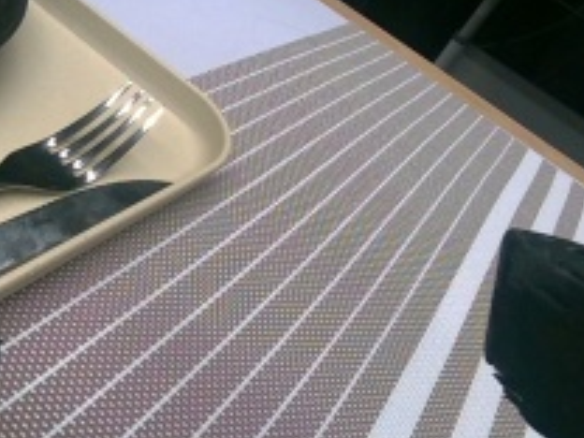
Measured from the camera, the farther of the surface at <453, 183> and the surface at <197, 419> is the surface at <453, 183>.
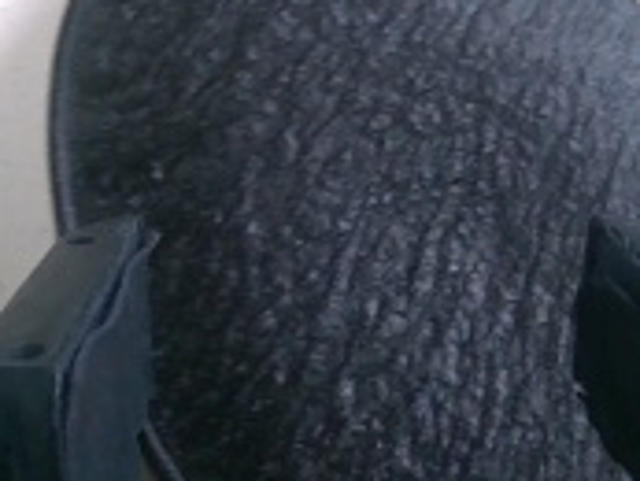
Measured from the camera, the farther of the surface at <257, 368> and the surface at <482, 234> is the surface at <482, 234>.
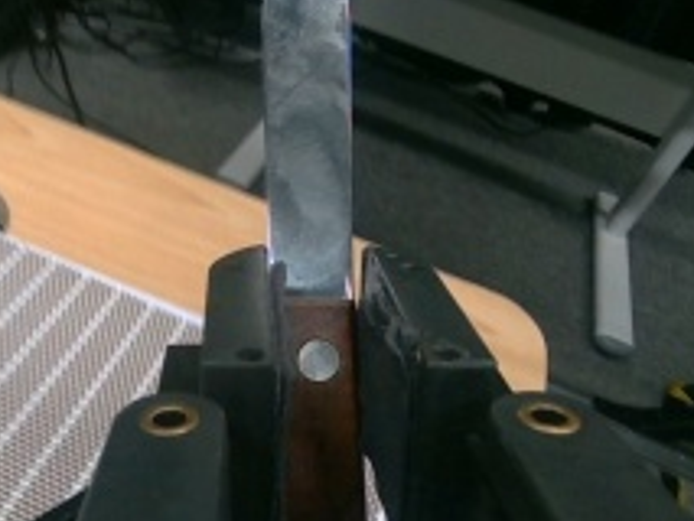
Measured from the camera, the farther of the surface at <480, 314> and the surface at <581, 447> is the surface at <480, 314>.
